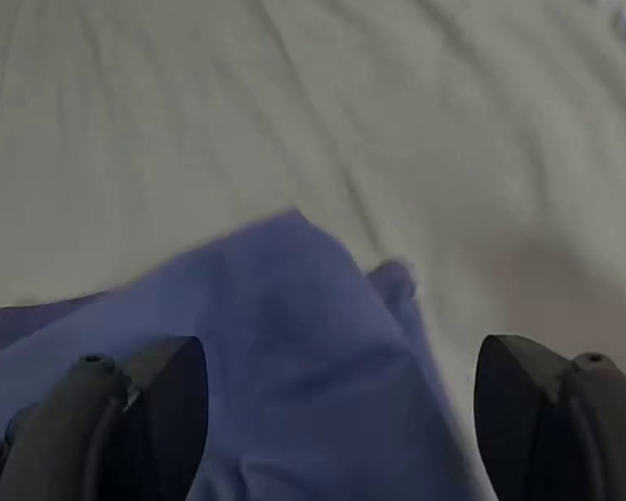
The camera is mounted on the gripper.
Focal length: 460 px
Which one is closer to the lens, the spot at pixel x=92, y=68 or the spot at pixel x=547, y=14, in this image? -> The spot at pixel x=92, y=68.
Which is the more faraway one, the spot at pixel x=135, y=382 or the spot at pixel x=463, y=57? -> The spot at pixel x=463, y=57.
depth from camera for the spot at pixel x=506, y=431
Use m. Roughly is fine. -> 0.10 metres.
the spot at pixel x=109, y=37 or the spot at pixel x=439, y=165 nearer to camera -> The spot at pixel x=439, y=165.
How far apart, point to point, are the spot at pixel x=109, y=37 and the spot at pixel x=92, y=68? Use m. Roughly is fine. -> 0.04 metres.
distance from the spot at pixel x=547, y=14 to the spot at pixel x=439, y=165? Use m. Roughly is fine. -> 0.24 metres.
